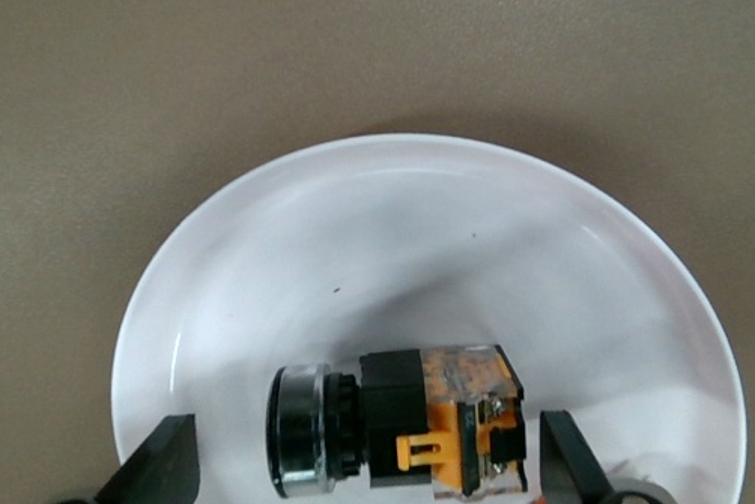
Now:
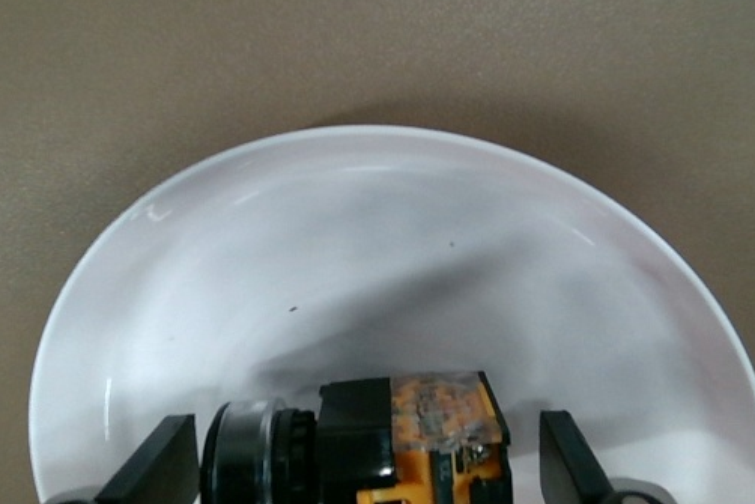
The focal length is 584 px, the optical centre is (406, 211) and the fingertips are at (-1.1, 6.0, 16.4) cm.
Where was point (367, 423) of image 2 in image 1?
[403, 383]
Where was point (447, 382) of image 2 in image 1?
[468, 353]
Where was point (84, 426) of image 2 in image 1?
[154, 390]
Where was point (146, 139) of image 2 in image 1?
[214, 143]
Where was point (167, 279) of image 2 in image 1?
[228, 264]
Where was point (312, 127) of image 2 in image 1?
[356, 135]
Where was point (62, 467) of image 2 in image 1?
[134, 424]
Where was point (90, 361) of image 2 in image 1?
[162, 334]
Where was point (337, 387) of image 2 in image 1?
[374, 357]
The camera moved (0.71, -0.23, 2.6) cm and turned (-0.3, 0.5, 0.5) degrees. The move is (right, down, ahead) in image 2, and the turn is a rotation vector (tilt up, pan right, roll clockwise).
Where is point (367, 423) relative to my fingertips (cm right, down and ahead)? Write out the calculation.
Same point in image 1: (403, 383)
Lens distortion: small
With the camera's turn undone = (403, 383) rotated by (0.3, -0.5, -0.5) degrees = (399, 380)
Shift in y = 380 - 423 = -43 px
Pixels from centre = 380 - 211 = 169 px
Depth = (focal length · move down - pixels from centre · move ahead) / shift = (584 · (-0.23) - 169 · 2.6) / (-43) = (-134.32 - 439.4) / (-43) = -573.72 / (-43) = 13.3 cm
Right of the camera = (x - centre x) · depth / focal length = (367 - 406) · 13.3 / 584 = -0.9 cm
Down from the camera = (y - centre y) · depth / focal length = (423 - 211) · 13.3 / 584 = 4.8 cm
From the fingertips = (right, down, depth) - fingertips = (-0.9, 4.8, 13.3) - (-1.1, 6.0, 16.4) = (0.2, -1.2, -3.1) cm
Between the fingers? maybe
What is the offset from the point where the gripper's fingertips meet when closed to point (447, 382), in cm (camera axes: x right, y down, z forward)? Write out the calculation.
Same point in image 1: (468, 353)
Lens distortion: small
With the camera's turn undone = (468, 353) rotated by (0.3, -0.5, -0.5) degrees = (464, 349)
Shift in y = 349 - 382 = -33 px
Pixels from centre = 349 - 211 = 138 px
Depth = (focal length · move down - pixels from centre · move ahead) / shift = (584 · (-0.23) - 138 · 2.6) / (-33) = (-134.32 - 358.8) / (-33) = -493.12 / (-33) = 14.9 cm
Right of the camera = (x - centre x) · depth / focal length = (447 - 406) · 14.9 / 584 = 1.0 cm
Down from the camera = (y - centre y) · depth / focal length = (382 - 211) · 14.9 / 584 = 4.4 cm
From the fingertips = (right, down, depth) - fingertips = (1.0, 4.4, 14.9) - (-1.1, 6.0, 16.4) = (2.1, -1.6, -1.5) cm
Between the fingers? maybe
